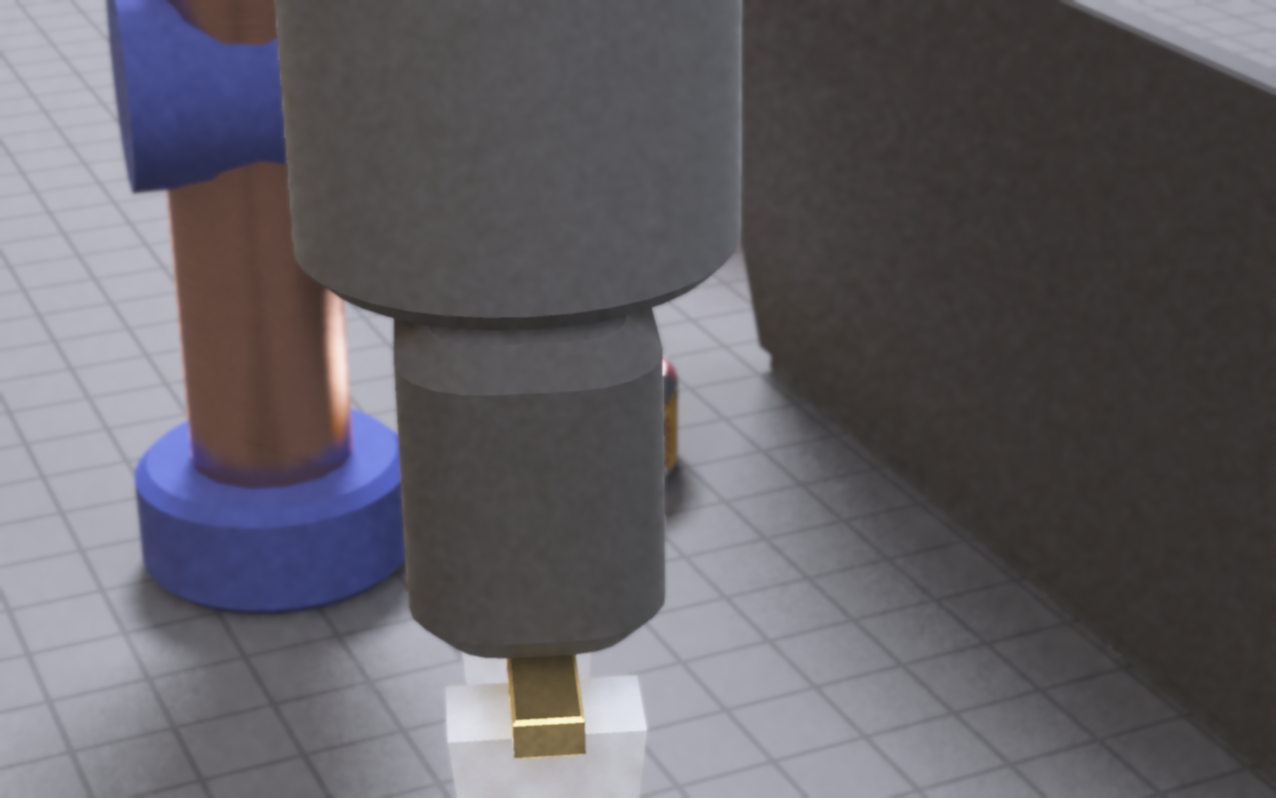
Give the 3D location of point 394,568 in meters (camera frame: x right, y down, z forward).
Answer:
(-0.073, 0.051, 0.718)

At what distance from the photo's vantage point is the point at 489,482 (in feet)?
1.038

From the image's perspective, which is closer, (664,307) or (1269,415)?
(1269,415)

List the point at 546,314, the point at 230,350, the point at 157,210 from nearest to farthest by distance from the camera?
the point at 546,314
the point at 230,350
the point at 157,210

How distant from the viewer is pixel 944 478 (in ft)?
2.452

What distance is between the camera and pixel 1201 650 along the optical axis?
0.630 m

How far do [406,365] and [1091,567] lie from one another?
39.3 cm

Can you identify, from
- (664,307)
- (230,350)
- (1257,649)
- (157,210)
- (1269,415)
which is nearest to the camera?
(1269,415)

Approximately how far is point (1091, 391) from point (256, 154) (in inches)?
9.28

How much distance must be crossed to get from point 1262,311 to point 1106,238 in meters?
0.064

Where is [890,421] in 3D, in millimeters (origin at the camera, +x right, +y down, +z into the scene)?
(82, 7, 771)

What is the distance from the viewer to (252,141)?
2.134 feet

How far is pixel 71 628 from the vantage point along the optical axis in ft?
2.283

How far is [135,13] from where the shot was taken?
63.6 cm

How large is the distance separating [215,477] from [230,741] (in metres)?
0.094

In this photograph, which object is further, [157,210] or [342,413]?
[157,210]

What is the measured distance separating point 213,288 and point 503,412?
37.9cm

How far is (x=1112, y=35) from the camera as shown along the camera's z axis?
1.847ft

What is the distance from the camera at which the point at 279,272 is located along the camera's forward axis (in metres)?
0.674

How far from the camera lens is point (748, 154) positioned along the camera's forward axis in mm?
804

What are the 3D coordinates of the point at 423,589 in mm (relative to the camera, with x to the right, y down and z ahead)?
(-30, 26, 328)

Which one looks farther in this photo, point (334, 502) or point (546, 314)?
point (334, 502)

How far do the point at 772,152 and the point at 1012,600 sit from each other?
0.174 m
